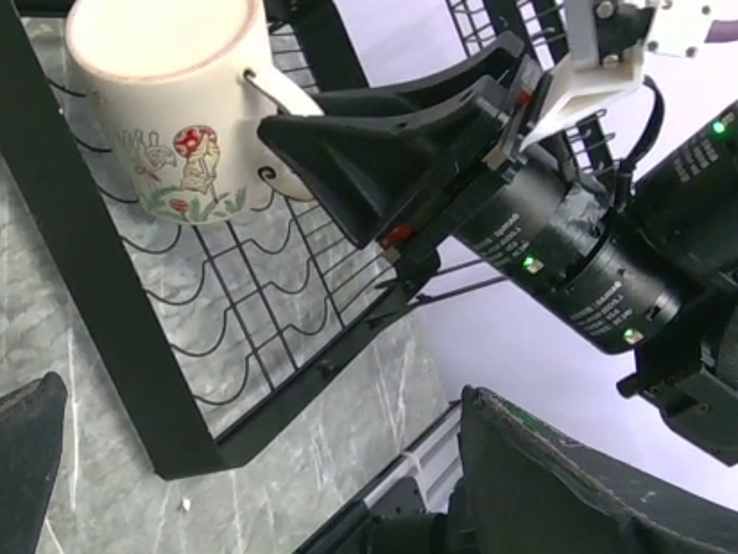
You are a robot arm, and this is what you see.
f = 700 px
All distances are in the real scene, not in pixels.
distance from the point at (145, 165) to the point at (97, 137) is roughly 9 cm
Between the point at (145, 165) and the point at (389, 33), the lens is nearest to the point at (145, 165).
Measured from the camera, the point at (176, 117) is 34 cm away.
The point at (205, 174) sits 37 cm from the camera.
